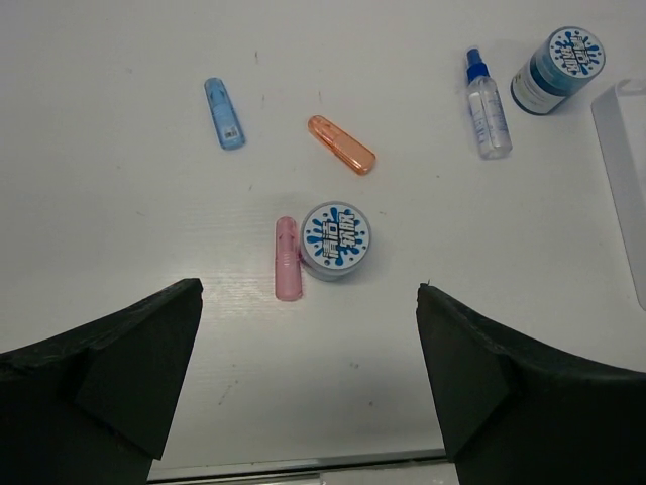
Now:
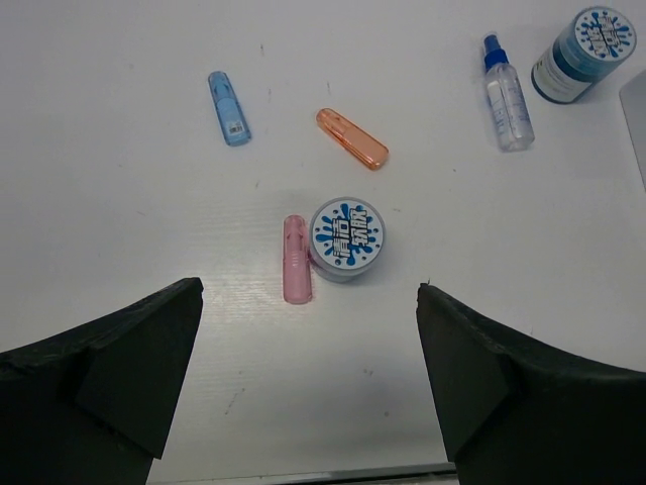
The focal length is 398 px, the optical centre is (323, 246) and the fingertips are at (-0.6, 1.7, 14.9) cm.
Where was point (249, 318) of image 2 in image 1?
[242, 314]
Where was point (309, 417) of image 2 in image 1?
[299, 408]
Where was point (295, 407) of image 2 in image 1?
[286, 399]
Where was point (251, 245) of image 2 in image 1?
[245, 244]
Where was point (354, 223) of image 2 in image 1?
[343, 226]
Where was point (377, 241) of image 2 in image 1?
[363, 243]
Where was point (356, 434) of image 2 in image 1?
[344, 424]
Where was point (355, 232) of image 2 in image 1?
[344, 235]
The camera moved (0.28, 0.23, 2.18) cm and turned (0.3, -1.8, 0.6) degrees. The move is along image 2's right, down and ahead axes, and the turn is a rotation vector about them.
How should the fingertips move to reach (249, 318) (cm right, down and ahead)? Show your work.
Same point in image 1: (242, 314)
Lens distortion: small
Without the rotation = (242, 314) rotated by (-0.3, 1.8, -0.6) degrees = (256, 317)
Disparity in x = 256 - 249 = 7 px, too small to triangulate
Estimated depth ~ 37.2 cm
Right of the camera = (x - centre x) * depth / focal length = (249 - 323) * 37.2 / 398 = -6.9 cm
Down from the camera = (y - centre y) * depth / focal length = (318 - 246) * 37.2 / 398 = 6.7 cm
Offset = (right, down, depth) - fingertips = (-6.9, 6.7, 37.2) - (-0.6, 1.7, 14.9) = (-6.3, 5.0, 22.3) cm
Would closing now pinch that exact spot? no
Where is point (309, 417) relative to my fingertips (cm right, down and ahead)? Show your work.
Same point in image 1: (299, 408)
Lens distortion: small
Without the rotation = (299, 408) rotated by (-0.3, 1.8, -0.6) degrees = (313, 410)
Disparity in y = 410 - 417 = -7 px, too small to triangulate
Estimated depth ~ 35.6 cm
Right of the camera = (x - centre x) * depth / focal length = (309 - 323) * 35.6 / 398 = -1.3 cm
Down from the camera = (y - centre y) * depth / focal length = (417 - 246) * 35.6 / 398 = 15.3 cm
Offset = (right, down, depth) - fingertips = (-1.3, 15.3, 35.6) - (-0.6, 1.7, 14.9) = (-0.7, 13.6, 20.7) cm
Would closing now pinch that exact spot? no
